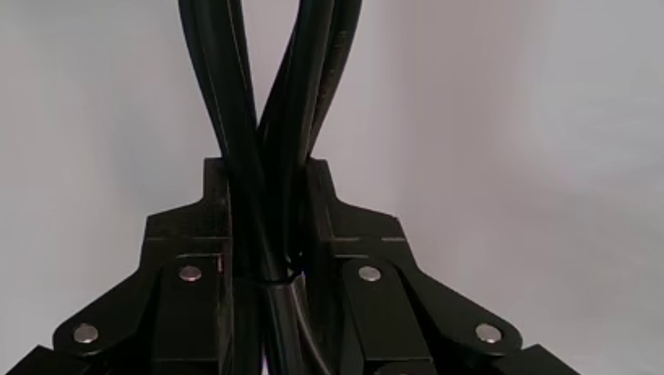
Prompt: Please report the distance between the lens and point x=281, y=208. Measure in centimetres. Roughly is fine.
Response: Around 15cm.

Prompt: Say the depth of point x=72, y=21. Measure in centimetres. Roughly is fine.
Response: Approximately 27cm.

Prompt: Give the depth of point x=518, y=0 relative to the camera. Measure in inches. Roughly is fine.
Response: That's 8in.

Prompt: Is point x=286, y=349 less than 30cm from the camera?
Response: yes

